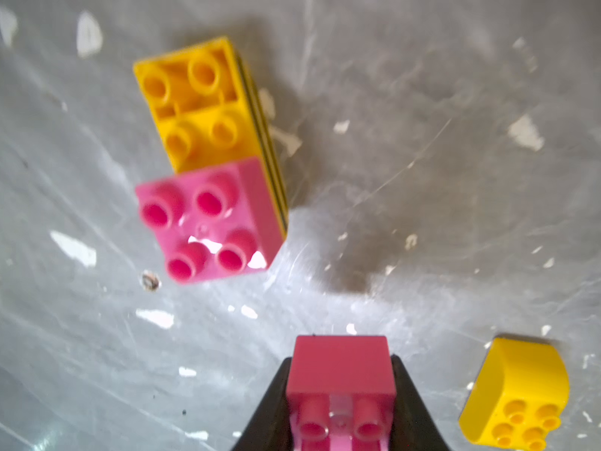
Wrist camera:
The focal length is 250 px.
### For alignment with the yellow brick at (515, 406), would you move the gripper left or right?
Right

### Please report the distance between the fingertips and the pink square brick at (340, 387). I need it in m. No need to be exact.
Approximately 0.02 metres

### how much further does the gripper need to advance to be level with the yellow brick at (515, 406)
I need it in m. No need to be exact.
Approximately 0.01 metres

